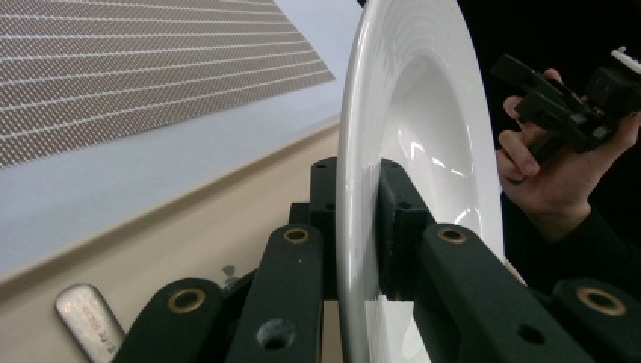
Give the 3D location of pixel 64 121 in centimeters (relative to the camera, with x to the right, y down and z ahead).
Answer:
(-11.6, -2.7, 14.8)

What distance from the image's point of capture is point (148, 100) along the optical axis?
0.182 metres

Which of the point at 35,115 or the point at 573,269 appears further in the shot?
the point at 573,269

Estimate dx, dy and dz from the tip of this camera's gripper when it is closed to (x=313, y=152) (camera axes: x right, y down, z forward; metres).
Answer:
(-0.015, -0.024, 0.136)

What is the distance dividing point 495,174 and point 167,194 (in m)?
0.197

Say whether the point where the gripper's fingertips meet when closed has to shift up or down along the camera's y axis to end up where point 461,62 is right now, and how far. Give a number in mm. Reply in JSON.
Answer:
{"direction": "up", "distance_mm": 66}

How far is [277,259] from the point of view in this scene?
0.226 ft

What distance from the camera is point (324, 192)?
0.304 feet

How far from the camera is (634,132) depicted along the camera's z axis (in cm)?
32.6

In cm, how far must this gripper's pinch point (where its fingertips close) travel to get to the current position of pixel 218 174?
8.7

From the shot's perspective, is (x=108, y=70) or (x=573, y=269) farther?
(x=573, y=269)

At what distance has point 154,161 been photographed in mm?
167

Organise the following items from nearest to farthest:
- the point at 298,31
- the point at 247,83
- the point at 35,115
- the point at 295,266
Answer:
the point at 295,266, the point at 35,115, the point at 247,83, the point at 298,31

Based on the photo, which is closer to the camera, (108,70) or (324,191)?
(324,191)

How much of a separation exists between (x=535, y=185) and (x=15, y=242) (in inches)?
18.32

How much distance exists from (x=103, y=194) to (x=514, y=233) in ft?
1.529

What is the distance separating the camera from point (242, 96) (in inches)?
9.28

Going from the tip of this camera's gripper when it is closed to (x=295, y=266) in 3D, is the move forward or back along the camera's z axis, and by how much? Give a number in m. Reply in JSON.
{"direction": "back", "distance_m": 0.045}

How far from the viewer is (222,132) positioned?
20.6 cm

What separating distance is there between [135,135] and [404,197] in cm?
14.5

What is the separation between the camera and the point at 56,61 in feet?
0.524

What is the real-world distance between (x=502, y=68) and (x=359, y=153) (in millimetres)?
389

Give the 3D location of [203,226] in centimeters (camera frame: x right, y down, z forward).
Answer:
(-5.8, 2.2, 16.1)

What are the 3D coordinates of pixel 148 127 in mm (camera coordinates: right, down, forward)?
(-91, -29, 174)

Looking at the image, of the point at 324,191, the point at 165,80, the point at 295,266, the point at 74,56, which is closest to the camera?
the point at 295,266

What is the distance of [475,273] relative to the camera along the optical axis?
6.2 centimetres

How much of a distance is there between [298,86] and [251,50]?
1.92 inches
